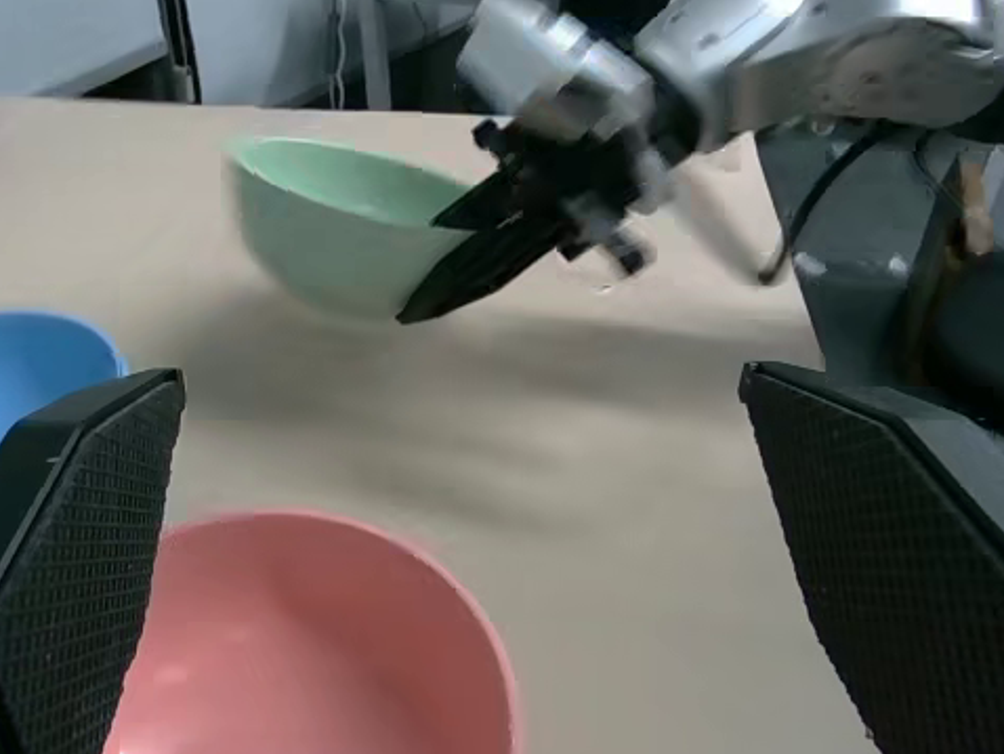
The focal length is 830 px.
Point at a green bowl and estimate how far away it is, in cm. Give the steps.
Position in the image: (335, 219)
Endpoints: (237, 203), (442, 257)
Apparent span = √((442 − 237)² + (257 − 203)²) = 212 px
Real span ≈ 9.0 cm
Distance = focal length × real span ÷ apparent span = 830 × 9.0 ÷ 212 = 35.2 cm
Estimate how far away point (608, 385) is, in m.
0.36
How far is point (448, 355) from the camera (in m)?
0.39
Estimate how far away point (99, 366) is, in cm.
32.5
